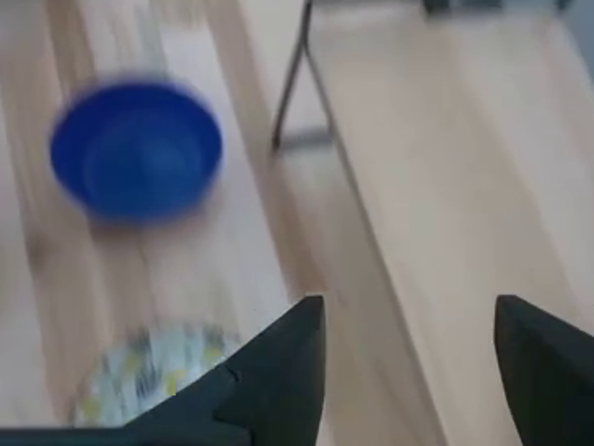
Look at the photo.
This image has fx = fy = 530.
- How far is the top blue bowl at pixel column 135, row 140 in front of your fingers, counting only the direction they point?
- 33.6 centimetres from the fingertips.
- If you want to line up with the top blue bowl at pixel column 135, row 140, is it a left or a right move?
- It's left for the top blue bowl at pixel column 135, row 140.
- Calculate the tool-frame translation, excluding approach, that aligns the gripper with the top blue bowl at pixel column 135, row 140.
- Aligning the claw with the top blue bowl at pixel column 135, row 140 in the end effector's frame takes 19.7 centimetres to the left and 3.4 centimetres down.
